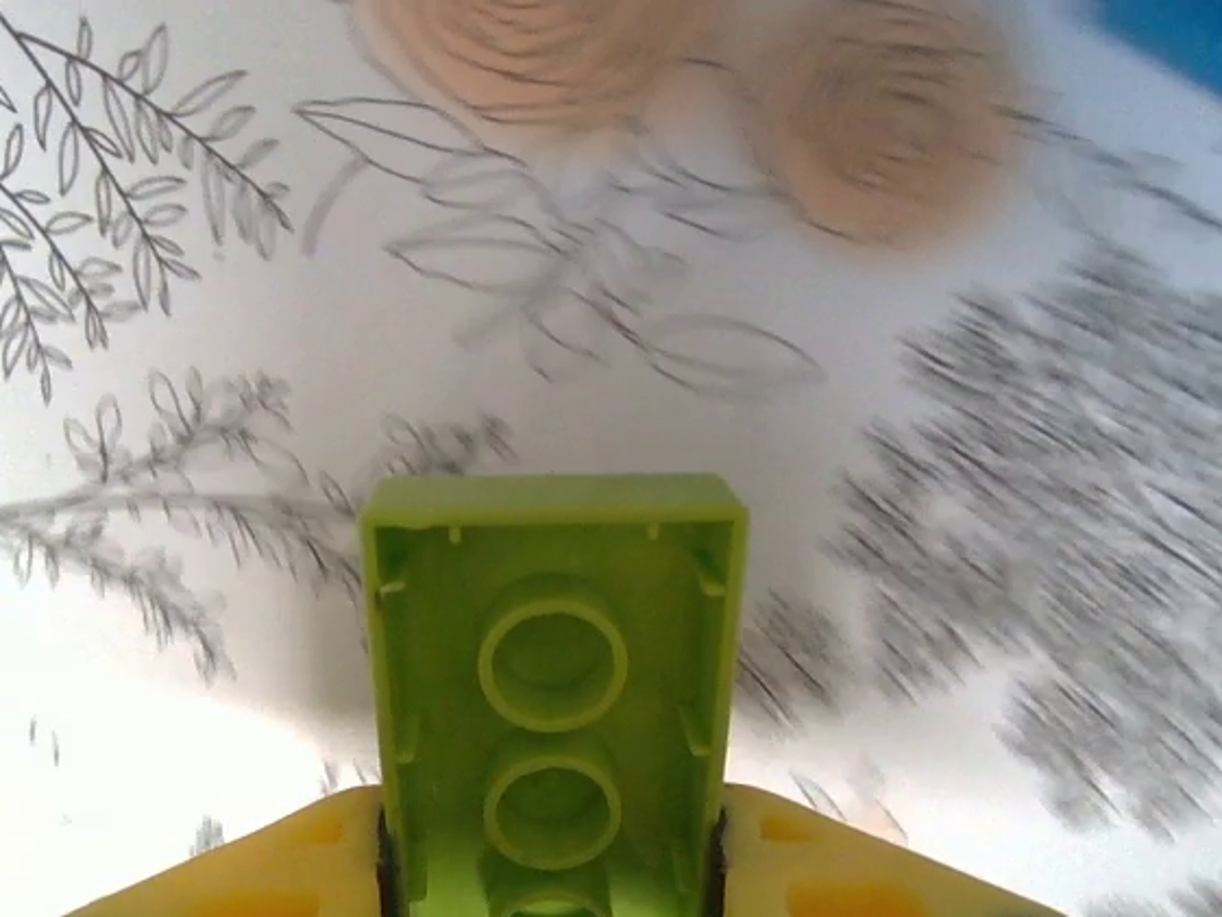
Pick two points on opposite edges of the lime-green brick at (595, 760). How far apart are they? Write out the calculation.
Physical size ≈ 3.1 cm
Edge pixels: (382, 760), (722, 760)
Apparent size = 722 − 382 = 340 px
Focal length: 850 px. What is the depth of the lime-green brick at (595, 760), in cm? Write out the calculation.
Depth = focal length × physical size / apparent size = 850 × 3.1 / 340 = 7.8 cm
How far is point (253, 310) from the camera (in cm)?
9.7
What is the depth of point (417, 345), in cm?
9.8
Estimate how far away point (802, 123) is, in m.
0.092
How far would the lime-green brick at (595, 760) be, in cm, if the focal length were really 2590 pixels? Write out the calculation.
Depth = focal length × physical size / apparent size = 2590 × 3.1 / 340 = 23.6 cm
